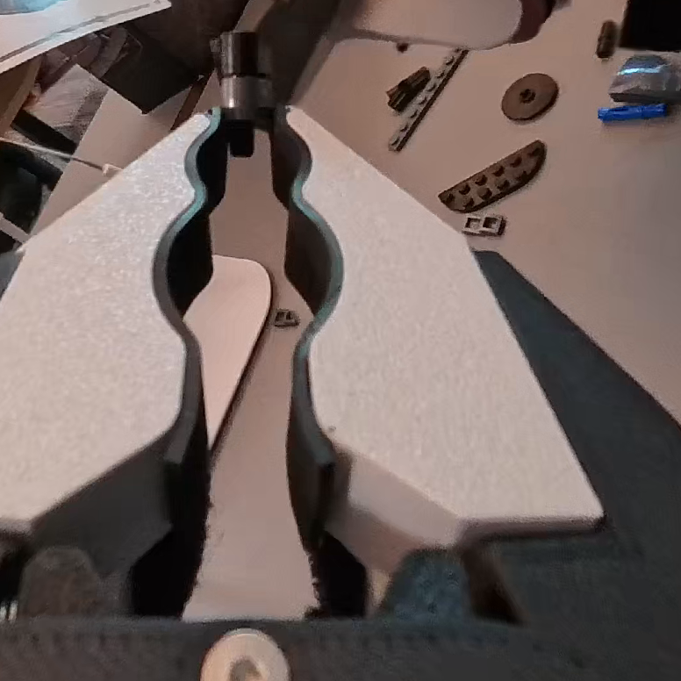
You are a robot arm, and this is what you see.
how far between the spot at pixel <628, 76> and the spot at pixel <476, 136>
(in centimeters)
6.7 cm
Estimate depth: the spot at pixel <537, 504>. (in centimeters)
7.2 cm
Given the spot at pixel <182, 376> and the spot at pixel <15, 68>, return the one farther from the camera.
the spot at pixel <15, 68>
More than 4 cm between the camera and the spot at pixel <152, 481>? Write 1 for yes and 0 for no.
1
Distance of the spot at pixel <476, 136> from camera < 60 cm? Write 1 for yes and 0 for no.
1
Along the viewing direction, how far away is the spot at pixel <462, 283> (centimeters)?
9.3 cm
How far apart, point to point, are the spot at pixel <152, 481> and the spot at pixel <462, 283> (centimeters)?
4.5 cm
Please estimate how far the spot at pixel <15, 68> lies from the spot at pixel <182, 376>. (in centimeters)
25.6 cm
